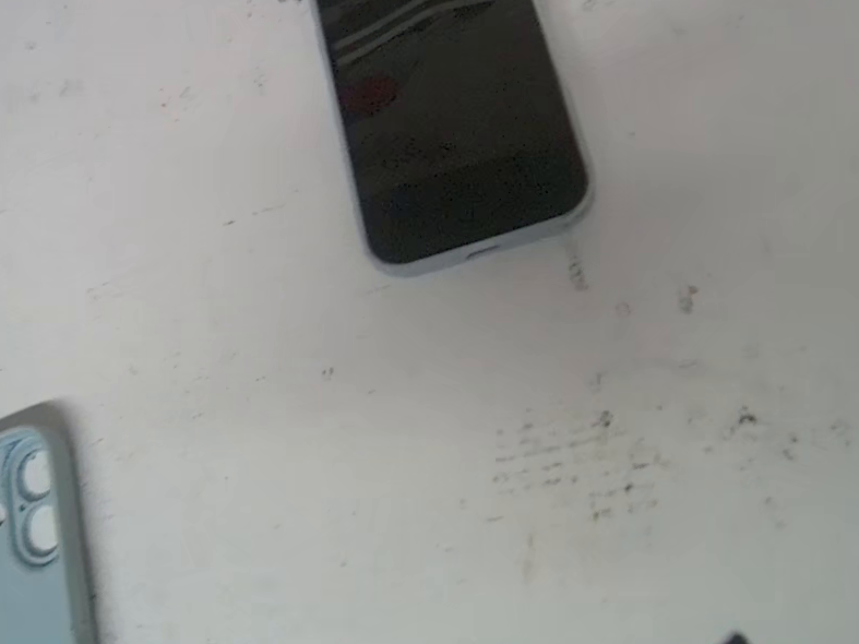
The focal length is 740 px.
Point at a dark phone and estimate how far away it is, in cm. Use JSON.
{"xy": [439, 58], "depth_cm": 24.6}
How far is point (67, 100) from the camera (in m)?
0.30
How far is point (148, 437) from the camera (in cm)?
25.0
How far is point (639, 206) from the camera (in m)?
0.23
